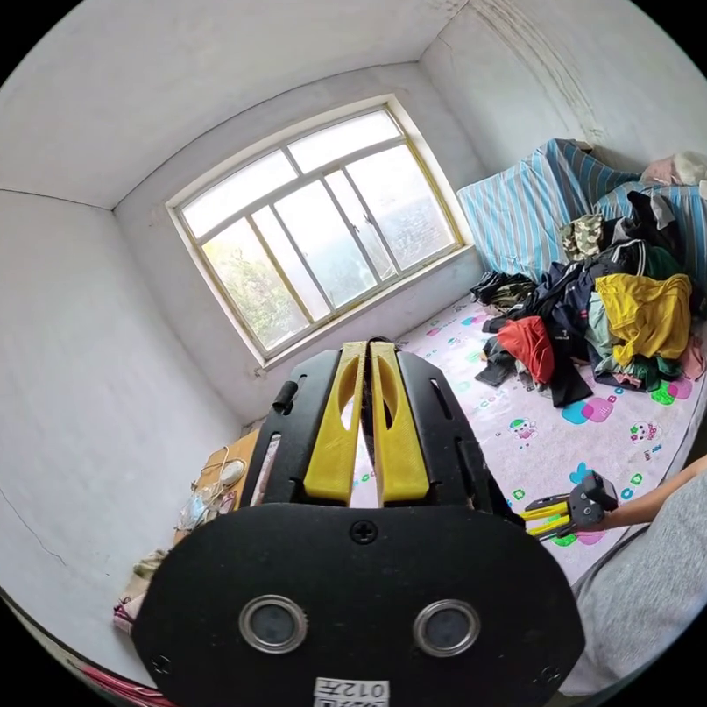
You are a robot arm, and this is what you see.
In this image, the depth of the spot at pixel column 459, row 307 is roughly 1.94 metres.
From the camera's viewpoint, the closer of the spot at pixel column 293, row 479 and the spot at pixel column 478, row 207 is the spot at pixel column 293, row 479.
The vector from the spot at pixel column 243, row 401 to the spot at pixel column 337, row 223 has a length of 1.76 metres.
